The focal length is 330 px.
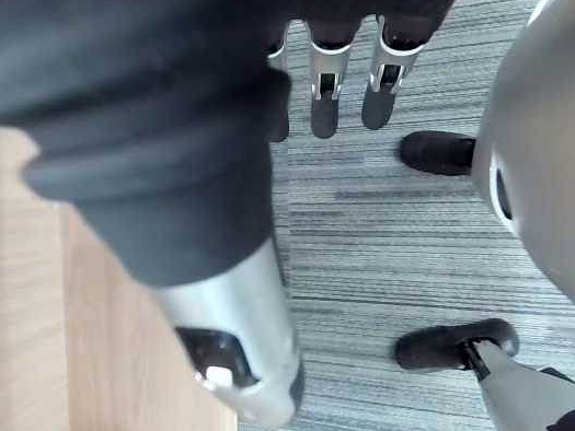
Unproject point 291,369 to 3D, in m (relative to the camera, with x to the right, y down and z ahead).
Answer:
(0.001, 0.033, 0.072)

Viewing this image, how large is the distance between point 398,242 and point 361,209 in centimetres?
8.4

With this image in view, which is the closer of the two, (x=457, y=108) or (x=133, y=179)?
(x=133, y=179)

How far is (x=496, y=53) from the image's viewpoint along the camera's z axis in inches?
20.48

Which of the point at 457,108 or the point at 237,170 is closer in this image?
the point at 237,170

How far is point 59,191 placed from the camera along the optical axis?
0.041 m

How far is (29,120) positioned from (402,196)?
579mm

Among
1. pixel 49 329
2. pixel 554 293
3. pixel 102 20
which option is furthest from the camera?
pixel 49 329

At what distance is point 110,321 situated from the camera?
26.06 inches

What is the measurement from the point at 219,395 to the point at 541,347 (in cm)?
63.4

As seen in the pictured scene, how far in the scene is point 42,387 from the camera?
2.093ft

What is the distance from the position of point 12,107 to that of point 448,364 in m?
0.634

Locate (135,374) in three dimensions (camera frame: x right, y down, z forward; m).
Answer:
(-0.297, 0.310, 0.651)

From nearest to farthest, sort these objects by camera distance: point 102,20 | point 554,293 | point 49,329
1. point 102,20
2. point 554,293
3. point 49,329

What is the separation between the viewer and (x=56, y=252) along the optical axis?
672mm

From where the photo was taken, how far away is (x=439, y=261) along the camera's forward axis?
1.834 ft

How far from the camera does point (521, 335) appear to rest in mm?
533

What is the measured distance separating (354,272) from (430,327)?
15.5 cm

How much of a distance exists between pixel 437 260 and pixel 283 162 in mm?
322

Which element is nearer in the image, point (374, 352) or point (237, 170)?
point (237, 170)

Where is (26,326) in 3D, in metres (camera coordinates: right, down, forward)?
(-0.481, 0.205, 0.613)

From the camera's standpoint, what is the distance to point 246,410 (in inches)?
3.31

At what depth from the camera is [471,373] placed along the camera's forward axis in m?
0.558
